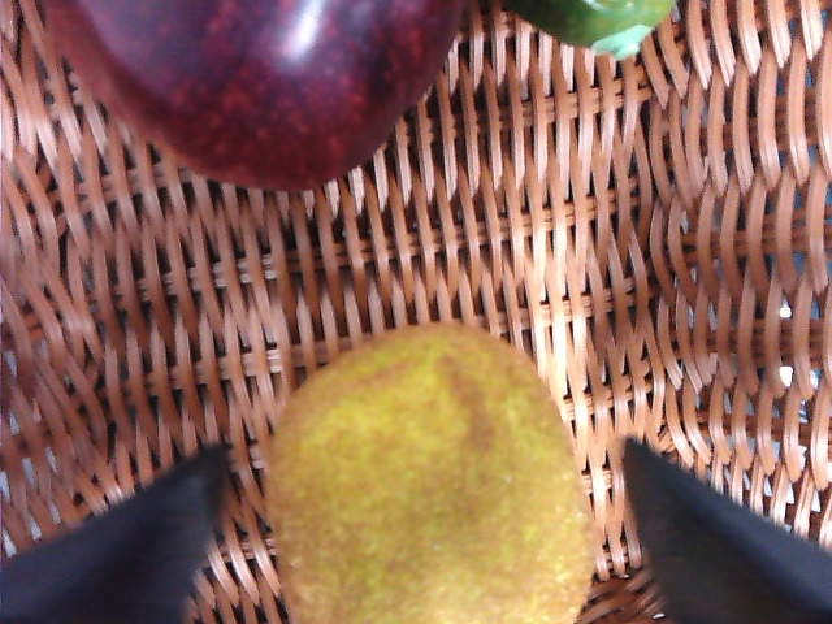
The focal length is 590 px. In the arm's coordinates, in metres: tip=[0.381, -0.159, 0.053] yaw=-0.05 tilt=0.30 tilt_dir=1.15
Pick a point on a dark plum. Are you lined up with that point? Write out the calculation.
Dark plum: pixel (261, 78)
Spot straight below the gripper: (430, 454)
Offset right in the image: about -0.026 m
Offset up in the image: about 0.064 m
Image right, in the arm's axes = (cos(yaw), sin(yaw)) = (cos(-0.05), sin(-0.05)) = (0.999, -0.050)
Image up, in the arm's axes = (-sin(yaw), cos(yaw)) = (0.050, 0.999)
Move = offset right * image right + offset up * image up = -0.026 * (0.999, -0.050) + 0.064 * (0.050, 0.999) = (-0.023, 0.065) m
New position = tip + move = (0.381, -0.159) + (-0.023, 0.065) = (0.358, -0.094) m
Length of the move = sqrt((-0.023)^2 + 0.065^2) = 0.069 m
Lined up (within 0.02 m)? 0.069 >= 0.02, so no
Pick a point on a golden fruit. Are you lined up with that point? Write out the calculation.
Golden fruit: pixel (429, 482)
Spot straight below the gripper: (430, 454)
Offset right in the image: about -0.004 m
Offset up in the image: about 0.005 m (as if seen from straight overhead; perspective puts the point's pixel below the landing spot)
Image right, in the arm's axes = (cos(yaw), sin(yaw)) = (cos(-0.05), sin(-0.05)) = (0.999, -0.050)
Image up, in the arm's axes = (-sin(yaw), cos(yaw)) = (0.050, 0.999)
Move = offset right * image right + offset up * image up = -0.004 * (0.999, -0.050) + 0.005 * (0.050, 0.999) = (-0.004, 0.005) m
New position = tip + move = (0.381, -0.159) + (-0.004, 0.005) = (0.377, -0.154) m
Length of the move = sqrt((-0.004)^2 + 0.005^2) = 0.006 m
Lined up (within 0.02 m)? 0.006 < 0.02, so yes
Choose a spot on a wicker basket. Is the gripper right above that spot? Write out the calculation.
Wicker basket: pixel (585, 260)
Spot straight below the gripper: (430, 454)
Offset right in the image: about 0.038 m
Offset up in the image: about 0.040 m
Image right, in the arm's axes = (cos(yaw), sin(yaw)) = (cos(-0.05), sin(-0.05)) = (0.999, -0.050)
Image up, in the arm's axes = (-sin(yaw), cos(yaw)) = (0.050, 0.999)
Move = offset right * image right + offset up * image up = 0.038 * (0.999, -0.050) + 0.040 * (0.050, 0.999) = (0.040, 0.038) m
New position = tip + move = (0.381, -0.159) + (0.040, 0.038) = (0.421, -0.121) m
Length of the move = sqrt(0.040^2 + 0.038^2) = 0.055 m
Lined up (within 0.02 m)? 0.055 >= 0.02, so no
